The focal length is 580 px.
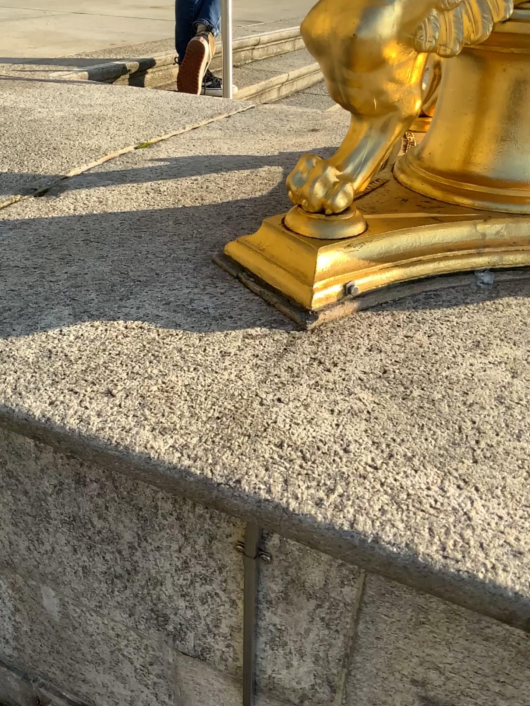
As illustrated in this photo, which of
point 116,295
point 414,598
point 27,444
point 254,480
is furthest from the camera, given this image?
point 27,444

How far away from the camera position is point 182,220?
94 centimetres

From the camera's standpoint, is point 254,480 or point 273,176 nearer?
point 254,480

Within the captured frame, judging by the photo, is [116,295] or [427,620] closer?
[427,620]

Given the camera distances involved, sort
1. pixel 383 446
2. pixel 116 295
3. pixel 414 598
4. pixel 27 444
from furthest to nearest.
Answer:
pixel 27 444 → pixel 116 295 → pixel 414 598 → pixel 383 446

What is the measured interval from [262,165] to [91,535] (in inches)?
30.1

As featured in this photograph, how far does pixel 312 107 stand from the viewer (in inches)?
65.4

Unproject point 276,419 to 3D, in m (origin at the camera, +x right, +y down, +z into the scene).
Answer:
(0.01, 0.07, 0.56)

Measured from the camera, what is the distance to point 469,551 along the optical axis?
44cm

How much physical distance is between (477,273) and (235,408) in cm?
43

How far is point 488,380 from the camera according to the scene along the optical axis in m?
0.62

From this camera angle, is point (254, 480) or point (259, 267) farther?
point (259, 267)

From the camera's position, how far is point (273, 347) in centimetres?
66

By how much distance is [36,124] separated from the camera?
1397mm

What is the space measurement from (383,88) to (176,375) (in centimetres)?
41

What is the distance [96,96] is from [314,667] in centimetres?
159

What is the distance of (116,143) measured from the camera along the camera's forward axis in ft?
4.19

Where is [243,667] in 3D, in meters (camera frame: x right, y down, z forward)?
(-0.03, 0.48, 0.88)

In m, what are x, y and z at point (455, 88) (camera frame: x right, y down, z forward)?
(0.27, -0.37, 0.84)

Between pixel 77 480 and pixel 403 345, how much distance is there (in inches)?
18.8

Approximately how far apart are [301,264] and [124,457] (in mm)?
333

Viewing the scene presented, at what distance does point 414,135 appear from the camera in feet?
3.06

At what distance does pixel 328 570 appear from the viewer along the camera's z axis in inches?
27.2
